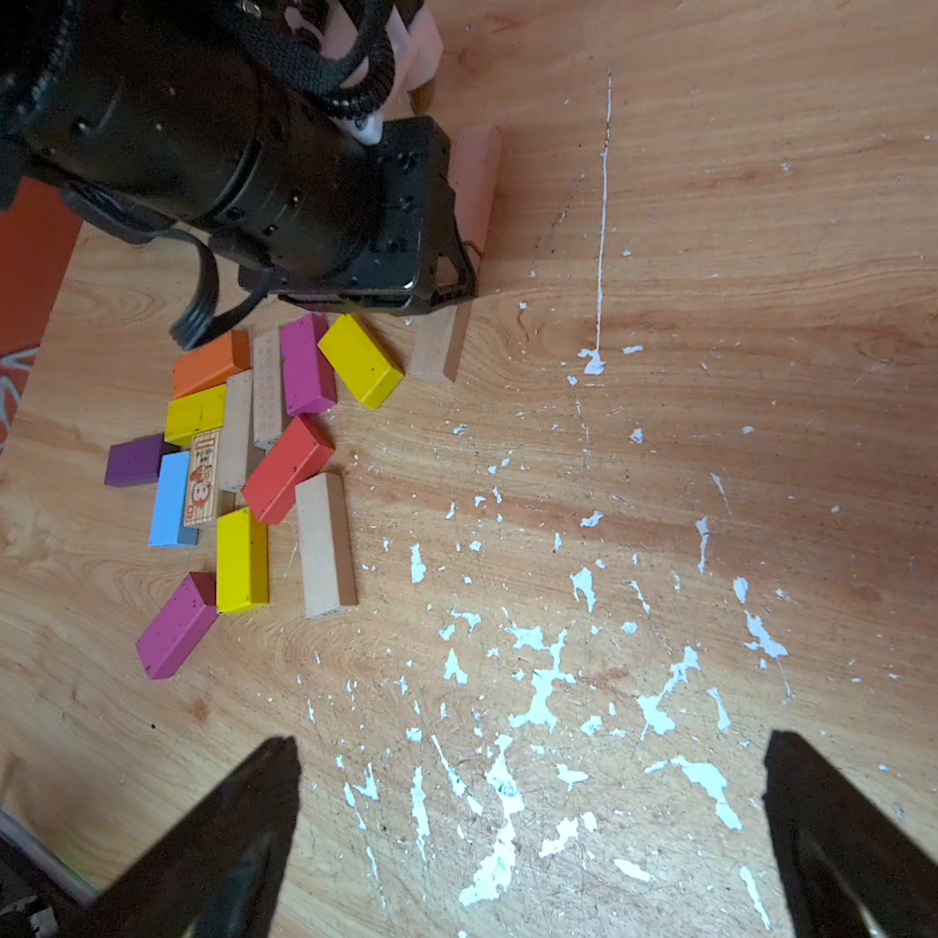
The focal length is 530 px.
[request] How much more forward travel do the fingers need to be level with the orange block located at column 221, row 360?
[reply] That'd be 0.307 m.
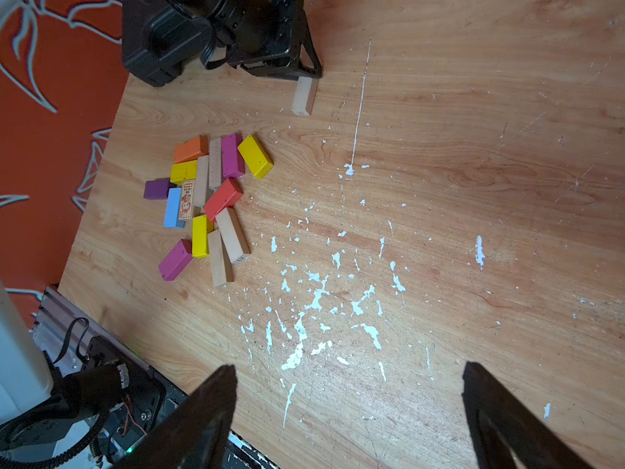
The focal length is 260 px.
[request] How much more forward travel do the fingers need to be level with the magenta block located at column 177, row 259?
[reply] That'd be 0.279 m.
